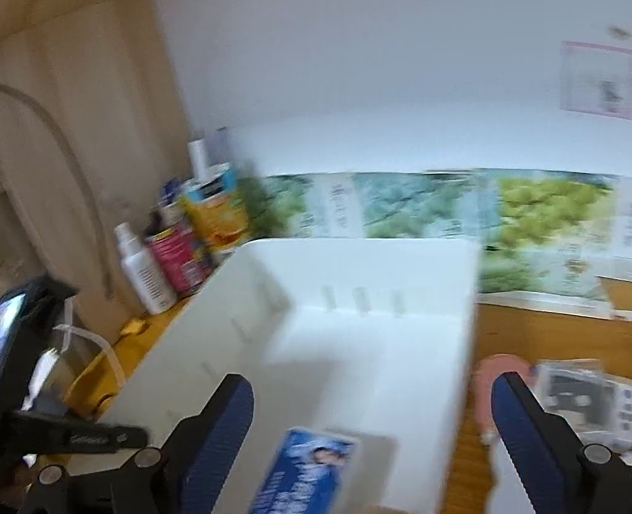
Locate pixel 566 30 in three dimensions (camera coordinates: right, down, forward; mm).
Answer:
(216, -214, 240)

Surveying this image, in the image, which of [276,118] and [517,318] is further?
[276,118]

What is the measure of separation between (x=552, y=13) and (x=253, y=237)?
0.491 m

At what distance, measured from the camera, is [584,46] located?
239mm

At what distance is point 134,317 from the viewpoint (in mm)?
513

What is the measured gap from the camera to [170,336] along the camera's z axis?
30.7 centimetres

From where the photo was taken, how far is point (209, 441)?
8.2 centimetres

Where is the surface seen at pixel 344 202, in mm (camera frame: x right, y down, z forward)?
(37, -72, 494)

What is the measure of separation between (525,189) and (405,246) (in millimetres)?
161

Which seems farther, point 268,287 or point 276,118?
point 276,118

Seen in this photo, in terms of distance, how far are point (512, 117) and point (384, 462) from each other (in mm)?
335

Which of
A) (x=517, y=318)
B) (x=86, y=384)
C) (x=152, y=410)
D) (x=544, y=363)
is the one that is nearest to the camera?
(x=544, y=363)

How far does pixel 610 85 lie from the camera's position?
243 millimetres

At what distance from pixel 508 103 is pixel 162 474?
38.6 cm

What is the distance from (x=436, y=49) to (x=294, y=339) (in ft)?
1.081

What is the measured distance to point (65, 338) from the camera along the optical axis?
42.8 centimetres

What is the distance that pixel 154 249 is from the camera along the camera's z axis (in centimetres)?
48.7

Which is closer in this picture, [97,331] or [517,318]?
[517,318]

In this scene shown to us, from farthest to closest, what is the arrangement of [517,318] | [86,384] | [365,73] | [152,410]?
[86,384] > [365,73] > [517,318] > [152,410]

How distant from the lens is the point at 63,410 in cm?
33.0

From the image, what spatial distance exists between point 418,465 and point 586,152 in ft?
1.075

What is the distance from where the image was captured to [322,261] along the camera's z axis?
14.55 inches

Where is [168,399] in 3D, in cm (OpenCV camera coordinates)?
(-13.3, 12.1, 29.6)
